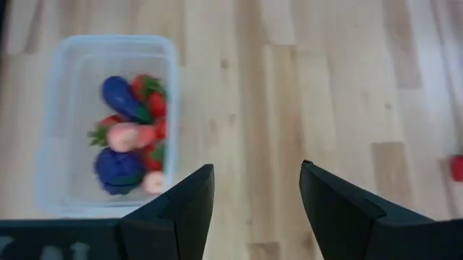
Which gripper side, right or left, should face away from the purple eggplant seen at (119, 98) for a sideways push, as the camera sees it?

right

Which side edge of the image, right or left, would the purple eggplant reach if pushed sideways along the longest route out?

right

